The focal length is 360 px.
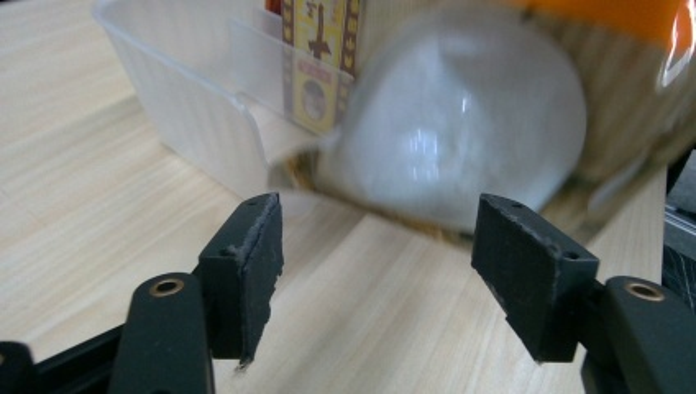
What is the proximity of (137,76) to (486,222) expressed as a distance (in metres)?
0.196

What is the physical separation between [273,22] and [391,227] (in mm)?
175

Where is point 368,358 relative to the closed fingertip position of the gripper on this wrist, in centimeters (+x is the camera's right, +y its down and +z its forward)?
(0.1, 7.3, 6.4)

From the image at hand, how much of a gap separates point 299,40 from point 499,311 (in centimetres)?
20.7

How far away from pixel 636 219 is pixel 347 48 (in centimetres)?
24.2

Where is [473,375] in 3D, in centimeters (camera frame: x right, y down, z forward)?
(6.3, 8.9, 17.8)

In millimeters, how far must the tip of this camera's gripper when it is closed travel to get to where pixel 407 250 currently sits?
112

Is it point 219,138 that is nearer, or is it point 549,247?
point 549,247

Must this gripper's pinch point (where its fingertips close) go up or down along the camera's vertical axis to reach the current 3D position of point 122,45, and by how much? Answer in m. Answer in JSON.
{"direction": "up", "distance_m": 0.085}

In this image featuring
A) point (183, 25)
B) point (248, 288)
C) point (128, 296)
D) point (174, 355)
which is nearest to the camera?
point (174, 355)

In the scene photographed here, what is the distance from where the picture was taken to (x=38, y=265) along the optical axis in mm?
187

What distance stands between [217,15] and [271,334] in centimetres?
22.3

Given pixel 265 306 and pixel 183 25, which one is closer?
pixel 265 306

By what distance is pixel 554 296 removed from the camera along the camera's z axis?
2.87 inches

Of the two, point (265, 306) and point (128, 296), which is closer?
point (265, 306)

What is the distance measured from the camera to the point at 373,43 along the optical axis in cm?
20.2

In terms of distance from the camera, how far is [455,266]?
0.710 feet

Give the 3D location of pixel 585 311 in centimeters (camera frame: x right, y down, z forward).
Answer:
(4.8, 2.3, 7.1)

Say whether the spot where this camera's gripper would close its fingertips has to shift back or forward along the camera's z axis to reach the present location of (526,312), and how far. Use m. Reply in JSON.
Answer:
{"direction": "back", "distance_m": 0.031}

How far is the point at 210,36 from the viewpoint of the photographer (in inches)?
10.27

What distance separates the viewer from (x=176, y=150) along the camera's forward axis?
241 mm

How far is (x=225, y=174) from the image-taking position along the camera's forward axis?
215 mm

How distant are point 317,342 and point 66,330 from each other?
120mm

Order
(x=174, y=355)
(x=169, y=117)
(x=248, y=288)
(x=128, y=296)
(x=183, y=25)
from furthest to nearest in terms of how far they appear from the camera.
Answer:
(x=183, y=25) > (x=169, y=117) > (x=128, y=296) > (x=248, y=288) > (x=174, y=355)

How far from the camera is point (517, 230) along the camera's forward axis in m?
0.086

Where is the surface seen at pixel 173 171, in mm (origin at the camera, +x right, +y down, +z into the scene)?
(-117, -17, 237)

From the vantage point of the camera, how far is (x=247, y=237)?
0.076 m
